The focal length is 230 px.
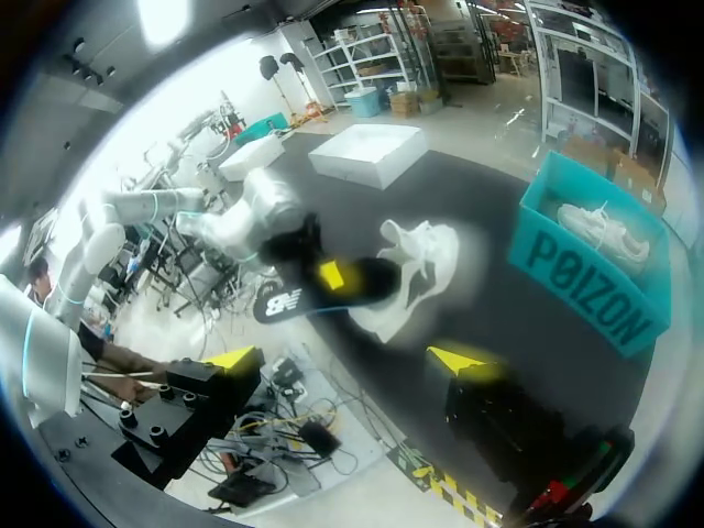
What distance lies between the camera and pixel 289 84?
3.538 meters

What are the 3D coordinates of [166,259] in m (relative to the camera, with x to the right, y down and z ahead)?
(-2.780, -0.100, 2.856)

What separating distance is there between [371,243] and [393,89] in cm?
369.7

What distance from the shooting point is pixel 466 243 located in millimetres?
483

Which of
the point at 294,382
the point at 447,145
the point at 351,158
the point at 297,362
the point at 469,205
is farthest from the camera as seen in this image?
the point at 447,145

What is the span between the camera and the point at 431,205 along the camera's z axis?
1.947 ft

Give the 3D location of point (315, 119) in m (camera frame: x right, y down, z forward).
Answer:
(-0.639, -3.163, 4.295)

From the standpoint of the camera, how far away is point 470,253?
465 millimetres

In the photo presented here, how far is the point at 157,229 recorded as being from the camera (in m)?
1.650

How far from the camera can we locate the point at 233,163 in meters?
1.212

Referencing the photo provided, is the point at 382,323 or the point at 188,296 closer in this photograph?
the point at 382,323

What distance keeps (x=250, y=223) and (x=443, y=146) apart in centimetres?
234.1

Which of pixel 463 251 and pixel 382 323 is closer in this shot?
pixel 382 323

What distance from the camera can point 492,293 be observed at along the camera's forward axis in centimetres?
39.5

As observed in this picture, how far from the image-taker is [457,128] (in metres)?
2.233

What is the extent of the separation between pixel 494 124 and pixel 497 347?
119.05 inches

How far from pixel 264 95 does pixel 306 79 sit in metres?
0.952

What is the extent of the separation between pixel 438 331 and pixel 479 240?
0.241m

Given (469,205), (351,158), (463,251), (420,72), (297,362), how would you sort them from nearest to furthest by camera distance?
1. (463,251)
2. (469,205)
3. (351,158)
4. (297,362)
5. (420,72)

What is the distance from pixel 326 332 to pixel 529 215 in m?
0.464

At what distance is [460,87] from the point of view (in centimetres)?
326.7

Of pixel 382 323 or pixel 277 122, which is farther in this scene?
pixel 277 122

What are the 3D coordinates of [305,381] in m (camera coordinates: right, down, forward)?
(-0.202, 0.593, 1.077)
